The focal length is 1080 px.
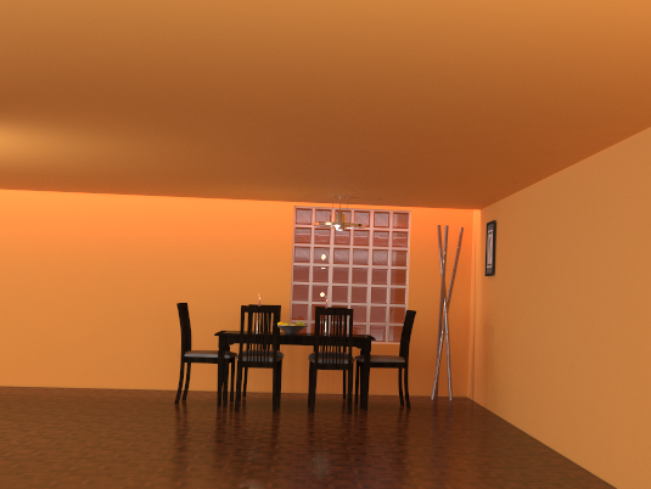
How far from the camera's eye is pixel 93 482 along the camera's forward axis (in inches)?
200

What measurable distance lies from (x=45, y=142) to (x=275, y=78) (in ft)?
8.57

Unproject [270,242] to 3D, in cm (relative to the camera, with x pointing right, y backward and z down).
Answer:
(-50, -1000, -2)

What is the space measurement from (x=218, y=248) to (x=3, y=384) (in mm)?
2234

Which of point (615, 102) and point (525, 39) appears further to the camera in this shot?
point (615, 102)

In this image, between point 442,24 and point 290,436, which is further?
point 290,436

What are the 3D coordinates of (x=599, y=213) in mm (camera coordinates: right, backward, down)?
(1461, -5660, -166)

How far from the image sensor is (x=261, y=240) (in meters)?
10.00

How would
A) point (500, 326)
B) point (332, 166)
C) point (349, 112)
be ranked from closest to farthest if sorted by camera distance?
point (349, 112) → point (332, 166) → point (500, 326)

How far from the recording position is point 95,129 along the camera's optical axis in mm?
5750

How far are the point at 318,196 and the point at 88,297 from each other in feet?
8.01

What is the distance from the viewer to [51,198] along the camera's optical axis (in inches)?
393

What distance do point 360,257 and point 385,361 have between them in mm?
1552

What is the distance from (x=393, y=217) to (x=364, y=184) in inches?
87.6

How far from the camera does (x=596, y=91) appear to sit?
162 inches

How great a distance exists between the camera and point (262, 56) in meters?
3.80

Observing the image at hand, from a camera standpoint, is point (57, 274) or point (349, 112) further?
point (57, 274)

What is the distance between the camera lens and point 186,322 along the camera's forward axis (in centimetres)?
898

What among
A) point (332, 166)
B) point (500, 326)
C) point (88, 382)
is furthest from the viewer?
point (88, 382)

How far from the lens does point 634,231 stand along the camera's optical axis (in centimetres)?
502

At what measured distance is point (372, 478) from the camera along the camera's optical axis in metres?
5.31

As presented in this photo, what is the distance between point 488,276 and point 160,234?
3.04 meters

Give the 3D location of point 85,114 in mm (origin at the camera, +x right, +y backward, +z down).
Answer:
(-1138, -5284, -620)
